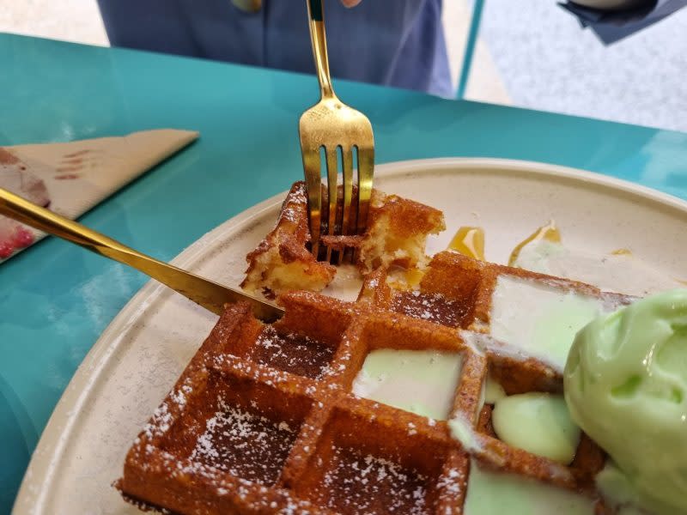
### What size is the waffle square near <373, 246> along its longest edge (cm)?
Roughly 6.4 cm

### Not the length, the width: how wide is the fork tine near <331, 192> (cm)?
Roughly 0.3 cm

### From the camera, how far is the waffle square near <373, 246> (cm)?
Roughly 28.8 cm

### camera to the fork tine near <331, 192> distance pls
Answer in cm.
Roughly 28.4 cm

